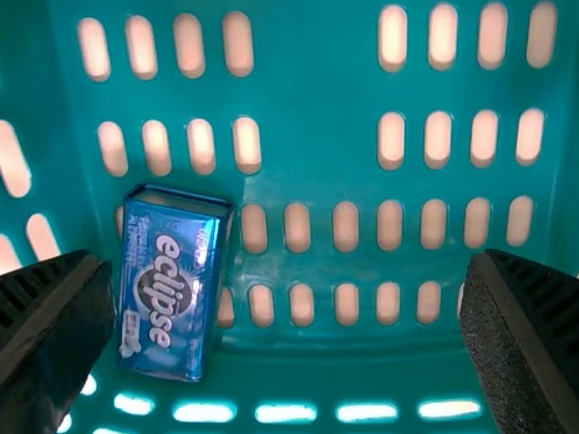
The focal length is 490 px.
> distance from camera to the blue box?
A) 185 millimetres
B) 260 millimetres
A)
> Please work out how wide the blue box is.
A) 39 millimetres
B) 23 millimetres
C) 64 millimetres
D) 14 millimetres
A)
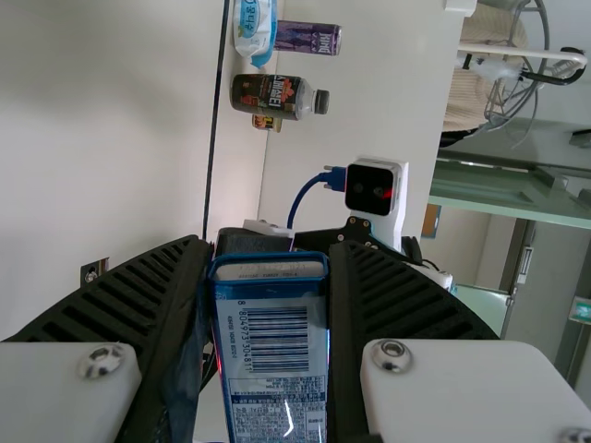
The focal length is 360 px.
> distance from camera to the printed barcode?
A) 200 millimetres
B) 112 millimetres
B)
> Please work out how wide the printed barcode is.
18 millimetres
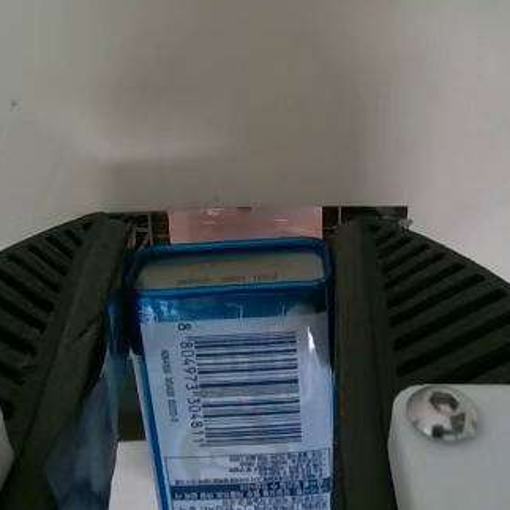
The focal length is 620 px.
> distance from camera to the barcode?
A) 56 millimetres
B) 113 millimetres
B)
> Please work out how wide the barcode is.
18 millimetres
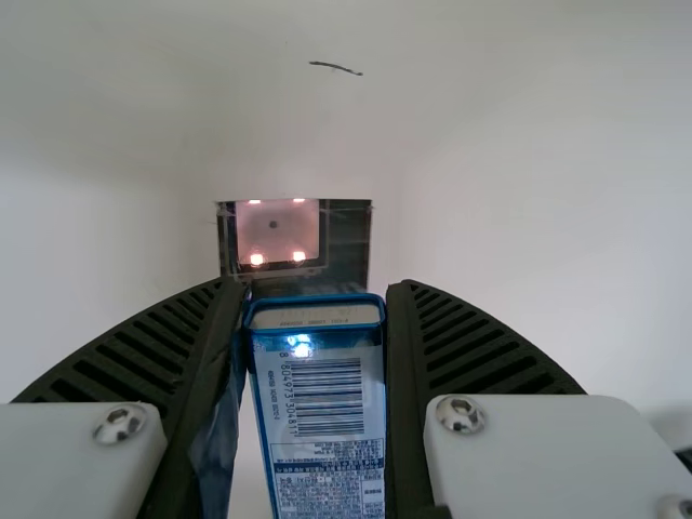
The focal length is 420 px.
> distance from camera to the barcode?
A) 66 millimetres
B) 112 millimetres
B)
